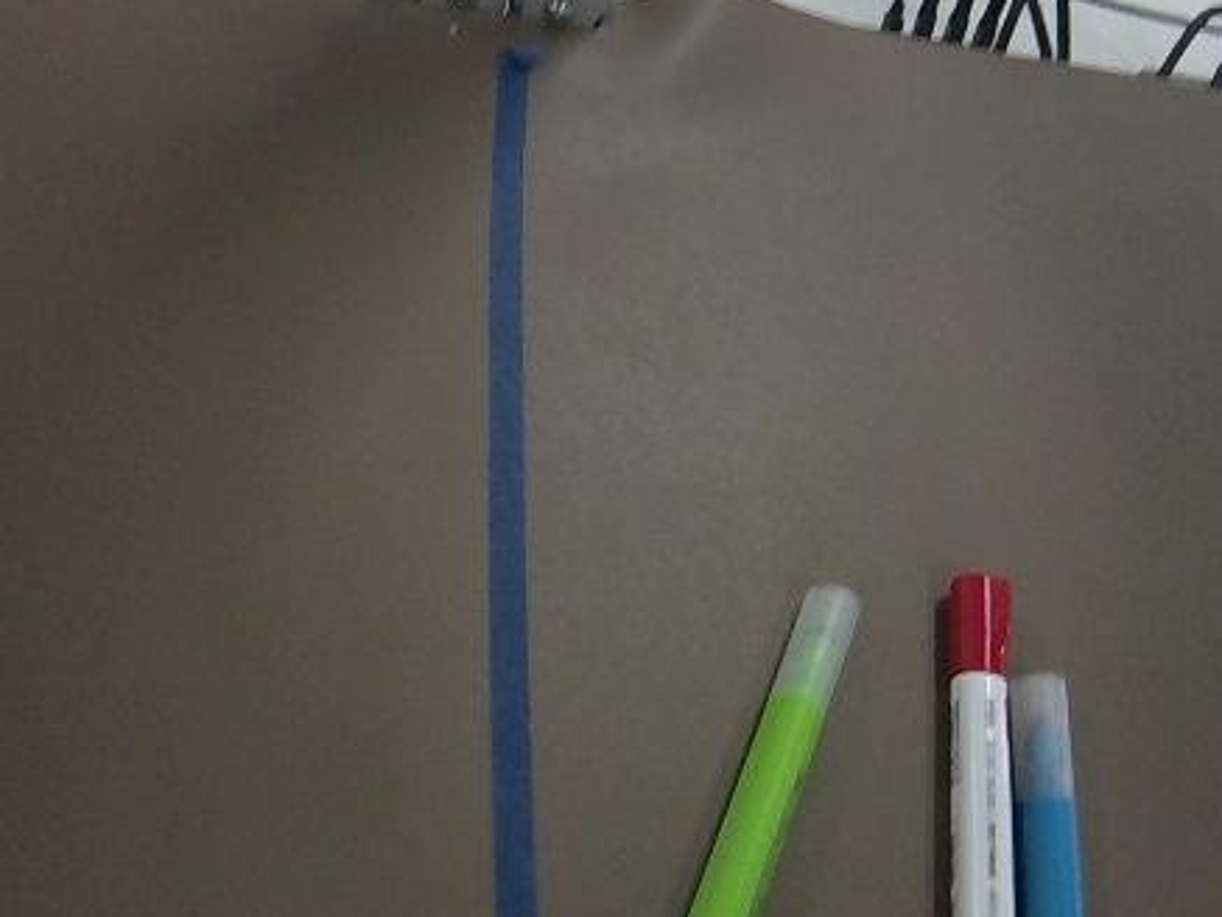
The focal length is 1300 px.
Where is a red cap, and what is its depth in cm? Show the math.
Position in the image: (977, 596)
Edge pixels: (980, 574), (980, 669)
Span in the image = 669 - 574 = 95 px
Real span ≈ 2.8 cm
Depth = focal length × real span / span in the image = 1300 × 2.8 / 95 = 38.3 cm
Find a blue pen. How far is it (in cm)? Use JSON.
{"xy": [1052, 901], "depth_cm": 32.8}
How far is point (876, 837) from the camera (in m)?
0.336
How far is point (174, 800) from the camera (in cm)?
30.0
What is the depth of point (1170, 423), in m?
0.430
